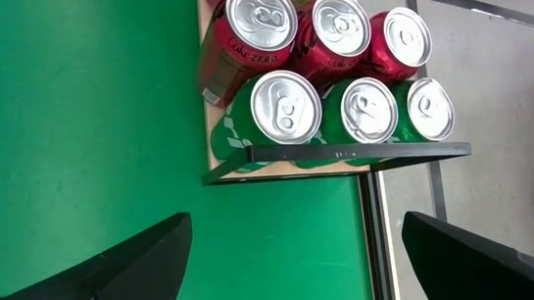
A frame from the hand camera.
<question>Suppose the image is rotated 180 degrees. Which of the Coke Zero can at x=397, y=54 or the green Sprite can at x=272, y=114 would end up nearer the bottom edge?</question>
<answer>the Coke Zero can</answer>
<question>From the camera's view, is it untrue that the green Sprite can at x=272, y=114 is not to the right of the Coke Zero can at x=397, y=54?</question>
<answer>no</answer>
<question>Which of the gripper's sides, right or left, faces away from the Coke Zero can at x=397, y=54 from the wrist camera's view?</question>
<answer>left</answer>
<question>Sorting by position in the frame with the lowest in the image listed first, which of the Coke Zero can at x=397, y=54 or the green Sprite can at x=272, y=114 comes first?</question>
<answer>the green Sprite can</answer>
